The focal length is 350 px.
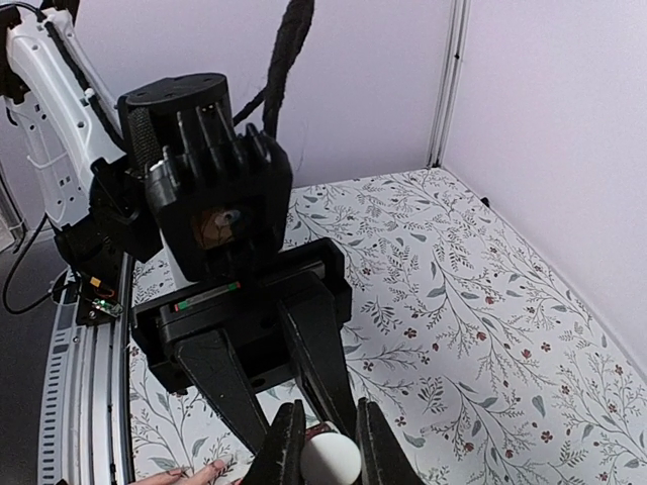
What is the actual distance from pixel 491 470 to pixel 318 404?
0.327 meters

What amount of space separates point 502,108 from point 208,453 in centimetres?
76.4

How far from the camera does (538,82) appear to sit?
50.4cm

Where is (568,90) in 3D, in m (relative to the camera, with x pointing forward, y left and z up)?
(0.448, -0.418, 0.256)

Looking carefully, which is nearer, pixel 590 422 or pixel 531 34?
pixel 590 422

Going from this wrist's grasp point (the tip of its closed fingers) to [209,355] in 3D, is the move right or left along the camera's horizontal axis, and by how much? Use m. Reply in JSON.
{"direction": "left", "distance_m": 0.042}

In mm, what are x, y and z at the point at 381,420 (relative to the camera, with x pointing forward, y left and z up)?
(77, -14, -45)

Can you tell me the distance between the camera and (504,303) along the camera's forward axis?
484mm

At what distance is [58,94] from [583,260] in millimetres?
756

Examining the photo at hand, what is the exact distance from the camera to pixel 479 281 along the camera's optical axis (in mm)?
521

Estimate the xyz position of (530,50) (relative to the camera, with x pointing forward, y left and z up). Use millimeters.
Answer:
(495, -383, 355)

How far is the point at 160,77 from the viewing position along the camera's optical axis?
0.528 meters

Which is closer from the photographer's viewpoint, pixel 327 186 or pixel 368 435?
pixel 368 435

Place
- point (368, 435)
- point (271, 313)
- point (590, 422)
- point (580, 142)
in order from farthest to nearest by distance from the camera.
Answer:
point (580, 142), point (590, 422), point (271, 313), point (368, 435)

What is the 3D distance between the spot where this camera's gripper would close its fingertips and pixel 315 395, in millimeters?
24

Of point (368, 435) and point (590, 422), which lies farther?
point (590, 422)

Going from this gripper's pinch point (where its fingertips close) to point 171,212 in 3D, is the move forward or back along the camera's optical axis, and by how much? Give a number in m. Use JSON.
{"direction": "back", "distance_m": 0.022}

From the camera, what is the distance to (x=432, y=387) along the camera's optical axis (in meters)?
0.384

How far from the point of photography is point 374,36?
61.7 centimetres

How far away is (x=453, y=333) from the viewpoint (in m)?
0.445

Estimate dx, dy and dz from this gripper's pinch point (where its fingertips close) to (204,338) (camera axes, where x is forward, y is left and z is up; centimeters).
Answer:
(2.3, 4.5, 1.6)

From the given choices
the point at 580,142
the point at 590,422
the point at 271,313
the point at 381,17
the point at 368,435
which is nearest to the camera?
the point at 368,435

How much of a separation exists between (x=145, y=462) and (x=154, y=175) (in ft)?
1.255

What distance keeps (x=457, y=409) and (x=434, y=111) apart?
2.230 ft

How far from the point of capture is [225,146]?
70mm

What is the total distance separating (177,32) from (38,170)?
1.124 feet

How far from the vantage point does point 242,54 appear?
1.834ft
